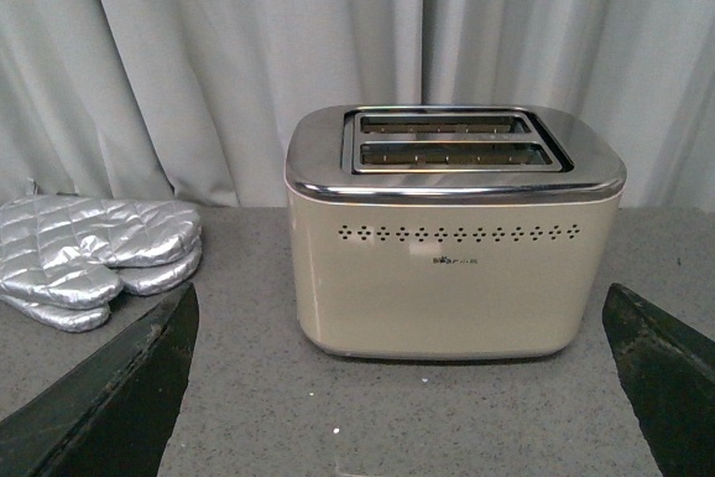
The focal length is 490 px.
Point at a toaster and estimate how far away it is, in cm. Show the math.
Pixel: (450, 240)
Edges: (291, 232), (609, 232)
Apparent span = 609 - 291 = 318 px
Actual span ≈ 23.2 cm
Depth = focal length × actual span / apparent span = 490 × 23.2 / 318 = 35.7 cm
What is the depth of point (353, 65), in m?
0.54
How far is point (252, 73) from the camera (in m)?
0.57
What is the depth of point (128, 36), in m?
0.50
